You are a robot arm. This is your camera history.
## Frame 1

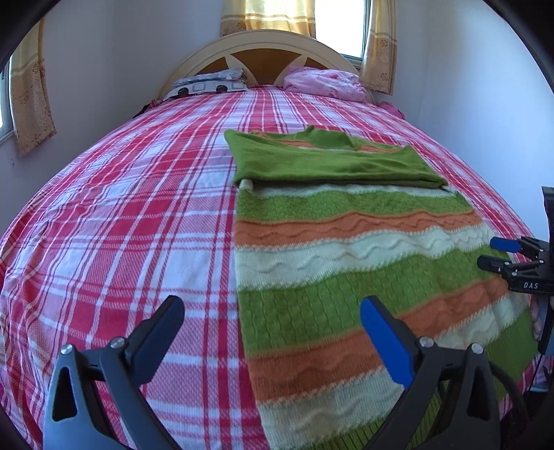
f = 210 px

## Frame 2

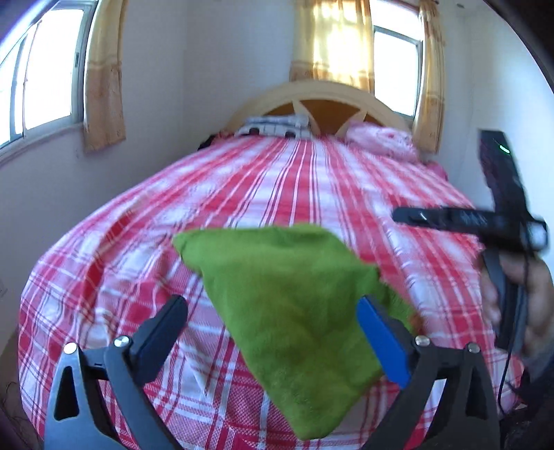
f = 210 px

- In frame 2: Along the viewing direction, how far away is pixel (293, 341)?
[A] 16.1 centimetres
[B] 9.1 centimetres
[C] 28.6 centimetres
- [A]
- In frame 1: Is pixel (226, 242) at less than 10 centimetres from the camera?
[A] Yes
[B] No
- [B]
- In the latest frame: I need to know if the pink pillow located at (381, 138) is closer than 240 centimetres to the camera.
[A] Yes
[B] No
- [A]
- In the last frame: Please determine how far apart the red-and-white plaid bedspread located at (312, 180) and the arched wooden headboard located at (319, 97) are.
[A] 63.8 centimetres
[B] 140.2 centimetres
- [B]
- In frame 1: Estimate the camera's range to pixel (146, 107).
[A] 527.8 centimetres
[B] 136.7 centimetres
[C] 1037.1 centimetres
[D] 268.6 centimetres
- [B]
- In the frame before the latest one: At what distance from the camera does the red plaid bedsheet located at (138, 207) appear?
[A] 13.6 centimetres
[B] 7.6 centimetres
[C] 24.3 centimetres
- [C]
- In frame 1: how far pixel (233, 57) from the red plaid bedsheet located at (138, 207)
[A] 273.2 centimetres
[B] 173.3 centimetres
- [B]
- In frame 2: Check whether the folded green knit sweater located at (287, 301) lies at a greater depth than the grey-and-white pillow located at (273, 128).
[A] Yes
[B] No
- [B]
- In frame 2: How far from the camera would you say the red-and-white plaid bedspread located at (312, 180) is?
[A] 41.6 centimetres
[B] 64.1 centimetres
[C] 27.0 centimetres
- [B]
